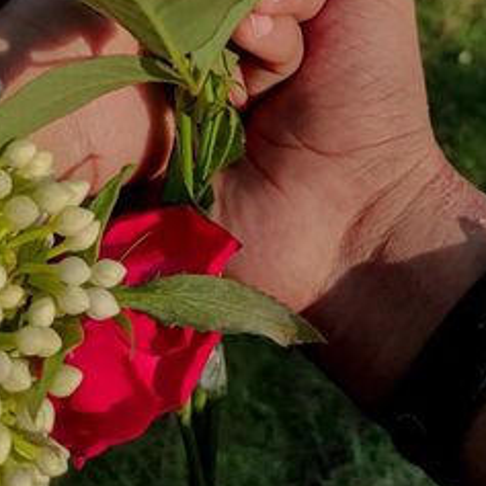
Quick question, how long is the red rose near (146,343)?
[A] 0.082 m
[B] 0.017 m
[C] 0.037 m
[D] 0.180 m
=> [A] 0.082 m
Can you tell how far the red rose near (146,343) is from the camera?
[A] 0.793 m
[B] 0.477 m
[C] 0.287 m
=> [B] 0.477 m
